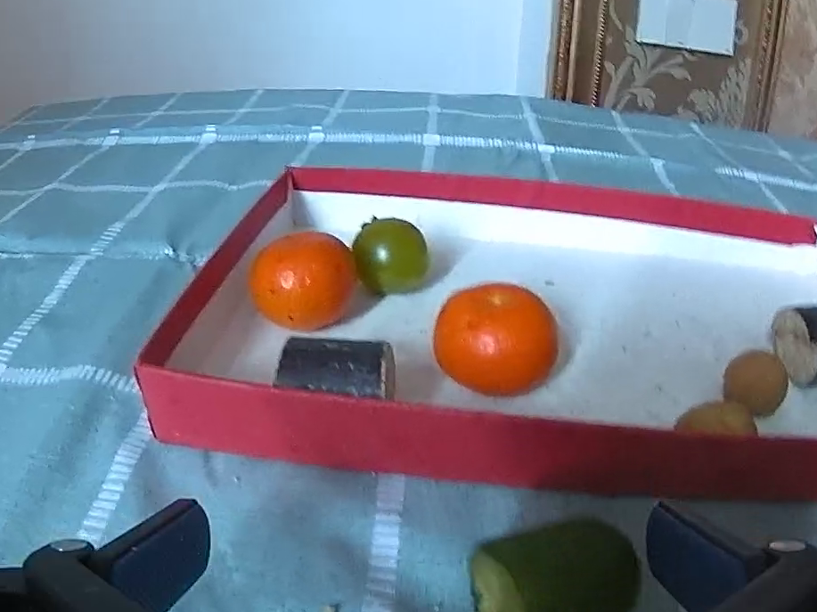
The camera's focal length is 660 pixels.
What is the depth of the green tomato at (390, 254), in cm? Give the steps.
Physical size: about 3.3 cm
Edges: (382, 219), (399, 292)
Size in the image = sqrt((399 - 382)^2 + (292 - 219)^2) = 75 px
Depth = focal length * physical size / size in the image = 660 * 3.3 / 75 = 29.0 cm
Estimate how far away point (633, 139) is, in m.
0.56
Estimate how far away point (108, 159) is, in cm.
46.6
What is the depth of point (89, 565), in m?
0.09
